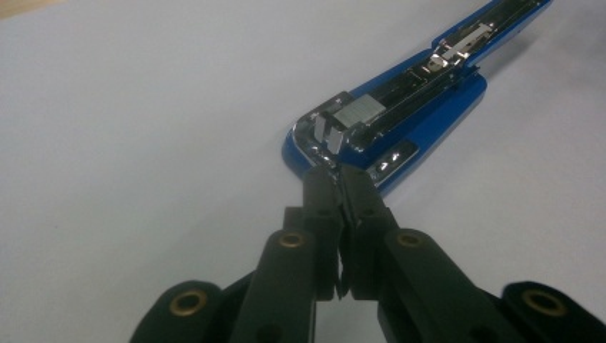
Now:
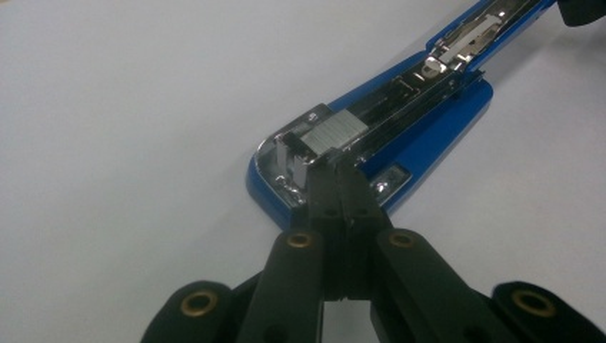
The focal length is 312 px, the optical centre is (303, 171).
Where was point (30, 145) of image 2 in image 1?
[100, 121]
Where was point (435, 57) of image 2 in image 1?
[438, 54]
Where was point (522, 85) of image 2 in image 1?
[512, 79]
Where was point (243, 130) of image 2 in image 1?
[277, 113]
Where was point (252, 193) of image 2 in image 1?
[286, 161]
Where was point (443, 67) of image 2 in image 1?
[445, 63]
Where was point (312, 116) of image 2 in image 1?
[337, 101]
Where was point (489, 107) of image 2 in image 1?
[483, 97]
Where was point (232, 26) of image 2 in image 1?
[260, 23]
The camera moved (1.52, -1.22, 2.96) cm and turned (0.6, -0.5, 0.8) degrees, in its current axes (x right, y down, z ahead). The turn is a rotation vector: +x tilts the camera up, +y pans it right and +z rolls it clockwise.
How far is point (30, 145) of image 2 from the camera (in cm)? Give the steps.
In image 1: (100, 121)
Lens distortion: small
Corrected for the turn = (100, 121) rotated by (-0.6, 0.5, -0.8) degrees = (104, 127)
Parallax in x = 104 - 30 = 74 px
Pixels from centre = 104 - 303 = -199 px
Depth = (focal length * move right - pixels from centre * move ahead) / parallax = (312 * 1.52 - (-199) * 2.96) / 74 = (474.24 - (-589.04)) / 74 = 1063.28 / 74 = 14.4 cm
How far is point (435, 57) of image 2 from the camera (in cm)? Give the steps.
In image 1: (438, 54)
Lens distortion: small
Corrected for the turn = (438, 54) rotated by (-0.6, 0.5, -0.8) degrees = (439, 55)
Parallax in x = 439 - 435 = 4 px, too small to triangulate
Depth ≈ 14.4 cm
